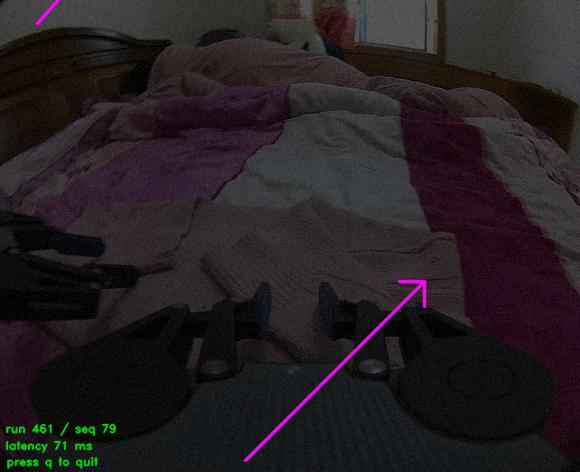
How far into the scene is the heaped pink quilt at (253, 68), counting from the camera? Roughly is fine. about 37 inches
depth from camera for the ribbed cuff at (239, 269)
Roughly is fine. about 7 inches
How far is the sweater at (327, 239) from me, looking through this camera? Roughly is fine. about 9 inches
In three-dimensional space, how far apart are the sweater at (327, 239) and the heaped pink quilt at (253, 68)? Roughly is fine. about 38 inches
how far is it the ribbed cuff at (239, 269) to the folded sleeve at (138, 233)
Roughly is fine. about 7 inches
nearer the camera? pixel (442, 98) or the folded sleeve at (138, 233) the folded sleeve at (138, 233)
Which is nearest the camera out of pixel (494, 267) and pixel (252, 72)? pixel (494, 267)
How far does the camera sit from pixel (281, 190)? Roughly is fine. about 14 inches
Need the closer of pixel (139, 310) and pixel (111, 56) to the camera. pixel (139, 310)
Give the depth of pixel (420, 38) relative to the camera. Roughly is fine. about 78 inches
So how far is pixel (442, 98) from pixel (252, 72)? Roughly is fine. about 28 inches
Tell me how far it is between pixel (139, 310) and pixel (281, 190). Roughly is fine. about 10 inches
